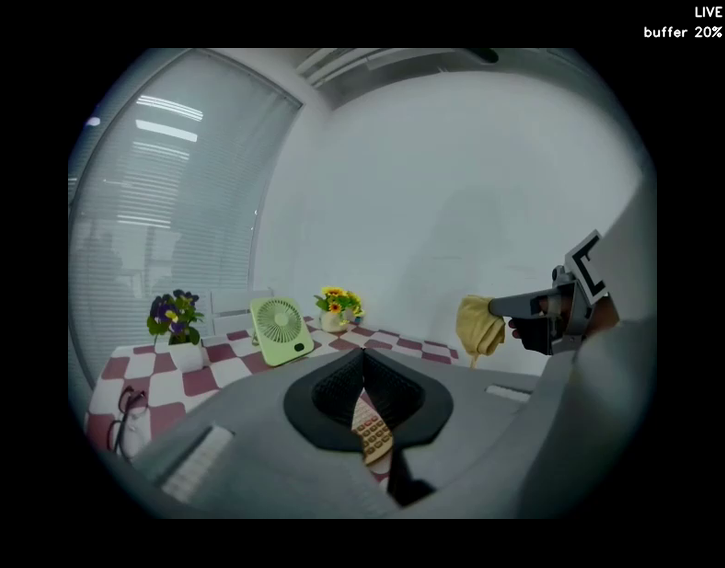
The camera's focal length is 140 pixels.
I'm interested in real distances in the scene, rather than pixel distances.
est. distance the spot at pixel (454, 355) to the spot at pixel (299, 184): 1237mm
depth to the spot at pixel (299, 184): 795mm
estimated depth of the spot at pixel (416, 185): 490mm
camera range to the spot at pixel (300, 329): 333mm
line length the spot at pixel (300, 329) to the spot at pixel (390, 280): 366mm
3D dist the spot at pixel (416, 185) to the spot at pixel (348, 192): 354mm
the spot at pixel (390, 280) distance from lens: 543mm
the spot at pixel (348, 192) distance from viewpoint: 660mm
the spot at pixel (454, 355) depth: 350mm
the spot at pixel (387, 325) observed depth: 543mm
